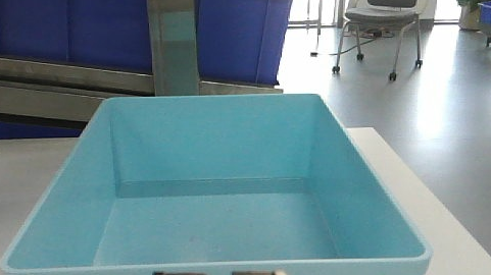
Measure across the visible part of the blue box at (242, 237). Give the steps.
True size ~ 24.1 cm
Endpoints: (8, 249), (414, 229)
Apparent size = sqrt((414 - 8)**2 + (249 - 229)**2) = 406 px
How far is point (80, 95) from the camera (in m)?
0.73
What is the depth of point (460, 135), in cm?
272.9
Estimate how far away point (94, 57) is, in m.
0.78
